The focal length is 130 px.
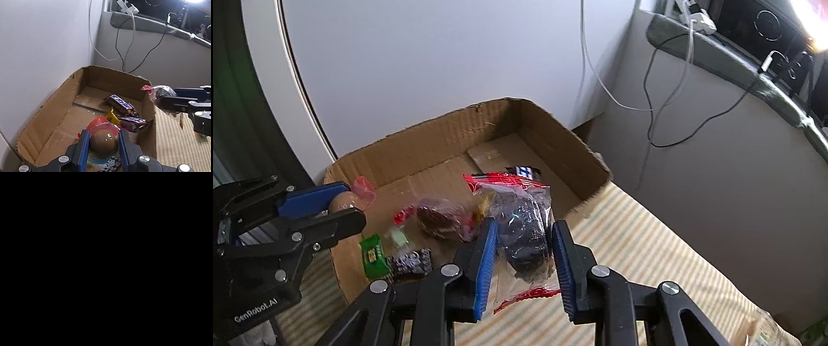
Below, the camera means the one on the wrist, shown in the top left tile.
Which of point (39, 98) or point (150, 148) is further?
point (39, 98)

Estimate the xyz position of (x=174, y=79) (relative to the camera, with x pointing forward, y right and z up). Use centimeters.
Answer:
(68.9, 39.0, 4.2)

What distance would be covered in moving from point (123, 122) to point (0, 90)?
0.194 m

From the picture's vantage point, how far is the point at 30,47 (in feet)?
0.552

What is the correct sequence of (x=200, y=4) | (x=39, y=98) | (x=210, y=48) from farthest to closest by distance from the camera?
(x=200, y=4) → (x=210, y=48) → (x=39, y=98)

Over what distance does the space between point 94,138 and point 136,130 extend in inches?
4.48

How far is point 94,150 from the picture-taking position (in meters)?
0.102

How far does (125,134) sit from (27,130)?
0.131 meters

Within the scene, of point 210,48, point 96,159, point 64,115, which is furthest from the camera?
point 210,48

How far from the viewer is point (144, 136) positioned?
8.15 inches

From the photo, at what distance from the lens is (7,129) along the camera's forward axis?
14.0cm

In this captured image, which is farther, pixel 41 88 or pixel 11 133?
pixel 41 88

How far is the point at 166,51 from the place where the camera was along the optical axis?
2.042ft

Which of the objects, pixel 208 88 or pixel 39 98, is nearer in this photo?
pixel 208 88

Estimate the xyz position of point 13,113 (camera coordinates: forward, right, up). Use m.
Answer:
(0.153, -0.129, -0.036)

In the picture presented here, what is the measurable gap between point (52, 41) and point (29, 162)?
0.677 ft

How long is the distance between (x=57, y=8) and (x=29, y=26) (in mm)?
86

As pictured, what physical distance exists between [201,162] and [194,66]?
58.9 centimetres

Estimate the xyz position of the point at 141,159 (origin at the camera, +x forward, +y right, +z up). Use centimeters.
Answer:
(7.4, 2.3, -4.6)

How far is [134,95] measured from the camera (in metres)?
0.331

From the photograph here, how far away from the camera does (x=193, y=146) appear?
22.8 centimetres

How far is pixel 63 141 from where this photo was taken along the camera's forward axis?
204mm

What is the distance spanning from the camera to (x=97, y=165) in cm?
17.0
